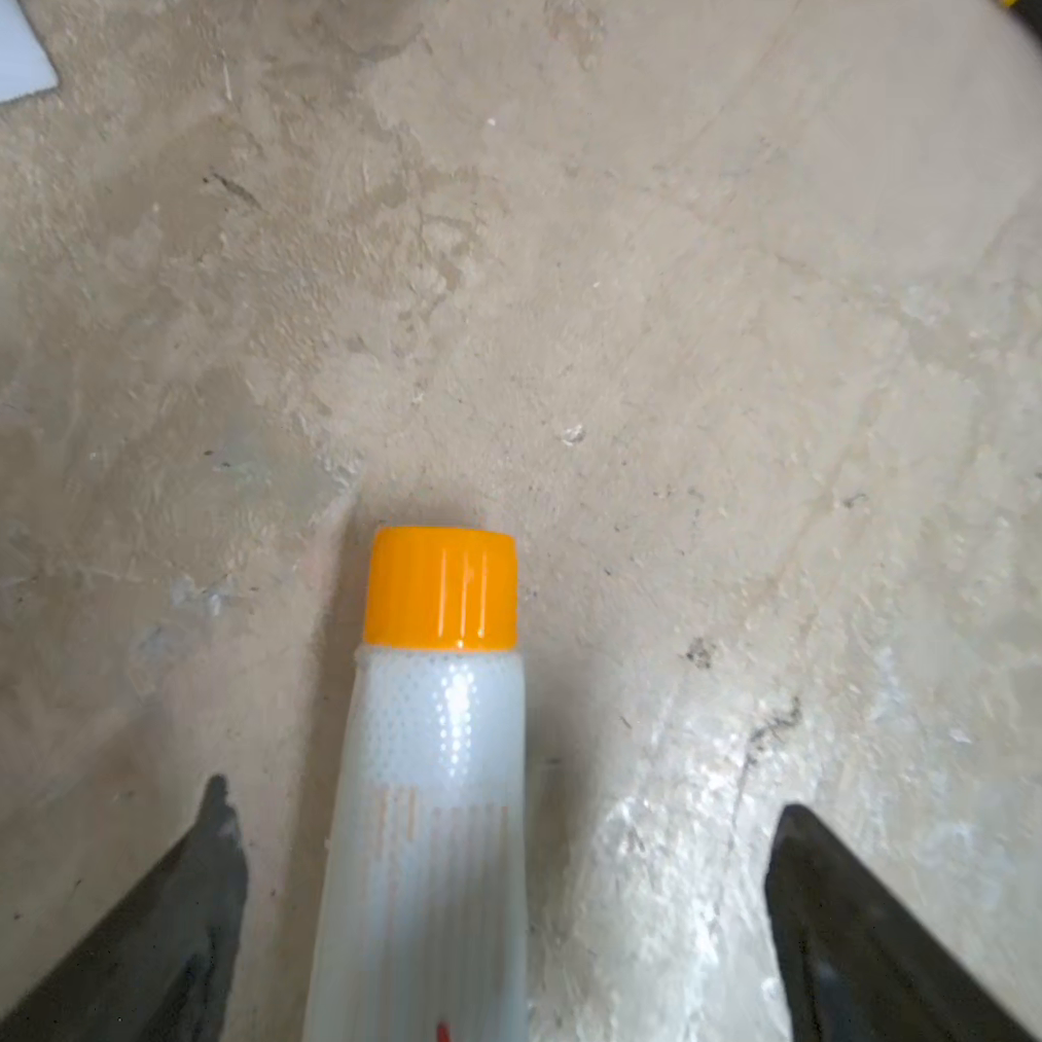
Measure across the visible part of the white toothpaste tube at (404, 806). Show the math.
Physical size ~ 3.1 cm
Opposite edges: (335, 806), (525, 806)
Size in the image = 525 - 335 = 190 px
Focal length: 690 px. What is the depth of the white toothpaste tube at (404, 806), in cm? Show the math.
Distance from the camera = focal length * physical size / size in the image = 690 * 3.1 / 190 = 11.3 cm
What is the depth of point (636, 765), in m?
0.141
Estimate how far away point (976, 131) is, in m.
0.192
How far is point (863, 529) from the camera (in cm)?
16.0
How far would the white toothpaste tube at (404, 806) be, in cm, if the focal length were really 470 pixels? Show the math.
Distance from the camera = focal length * physical size / size in the image = 470 * 3.1 / 190 = 7.7 cm
